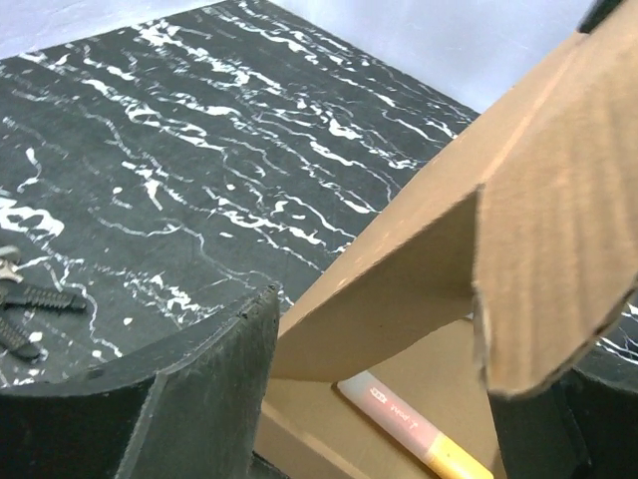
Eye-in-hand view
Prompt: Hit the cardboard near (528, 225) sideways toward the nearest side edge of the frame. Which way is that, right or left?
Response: Right.

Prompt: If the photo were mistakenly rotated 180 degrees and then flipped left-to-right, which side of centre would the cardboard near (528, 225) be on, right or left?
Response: Right.

